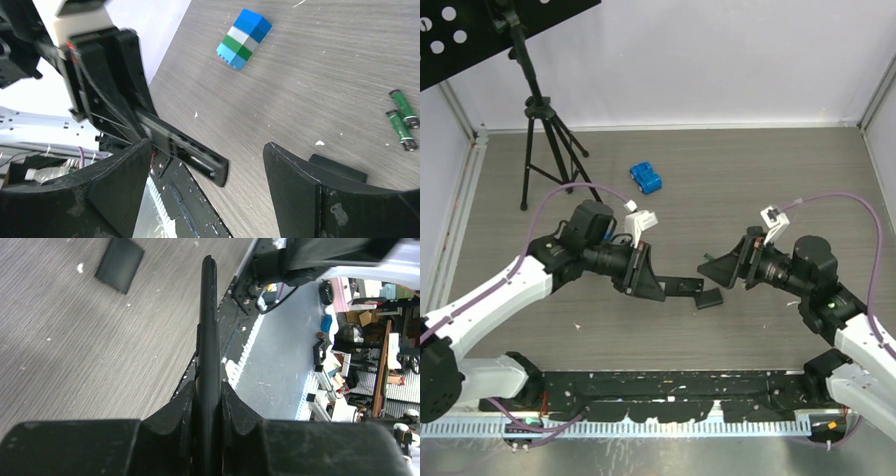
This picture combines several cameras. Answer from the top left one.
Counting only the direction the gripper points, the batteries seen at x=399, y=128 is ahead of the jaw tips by 0.048m.
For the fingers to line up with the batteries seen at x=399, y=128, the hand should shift 0.192m to the right.
